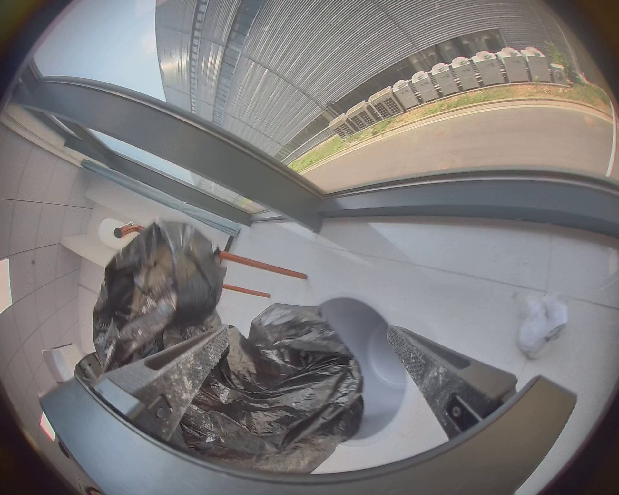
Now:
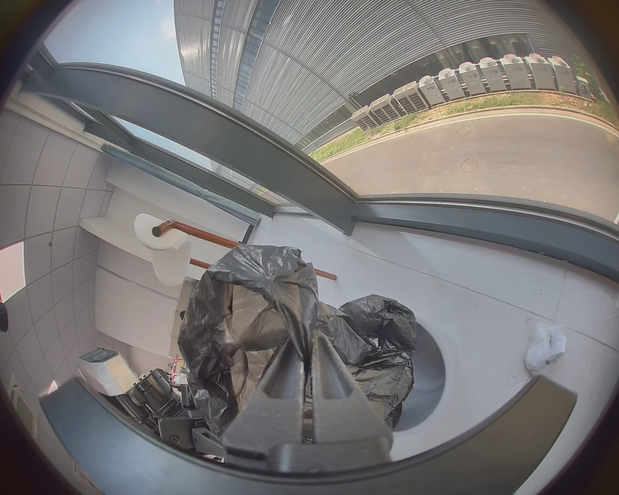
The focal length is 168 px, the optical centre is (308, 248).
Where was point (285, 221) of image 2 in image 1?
[261, 227]
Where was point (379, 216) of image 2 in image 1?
[345, 207]
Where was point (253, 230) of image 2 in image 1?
[233, 241]
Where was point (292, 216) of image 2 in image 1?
[268, 222]
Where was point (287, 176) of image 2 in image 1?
[248, 175]
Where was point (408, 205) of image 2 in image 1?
[371, 193]
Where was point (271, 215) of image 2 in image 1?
[249, 223]
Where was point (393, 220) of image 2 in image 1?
[358, 211]
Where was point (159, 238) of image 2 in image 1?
[119, 238]
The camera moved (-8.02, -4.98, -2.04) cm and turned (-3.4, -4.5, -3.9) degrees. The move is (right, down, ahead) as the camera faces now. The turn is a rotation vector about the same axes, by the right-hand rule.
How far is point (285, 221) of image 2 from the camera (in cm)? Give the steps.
Match in image 1: (261, 227)
Lens distortion: small
With the camera's turn undone = (261, 227) rotated by (3.4, 4.5, 3.9) degrees = (276, 215)
Disparity in x = 276 − 285 = -9 px, too small to triangulate
Depth by eye ≈ 166.5 cm
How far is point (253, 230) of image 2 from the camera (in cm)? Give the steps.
Match in image 1: (233, 241)
Lens distortion: small
With the camera's turn undone = (233, 241) rotated by (3.4, 4.5, 3.9) degrees = (249, 227)
Disparity in x = 249 − 253 = -4 px, too small to triangulate
Depth by eye ≈ 288.2 cm
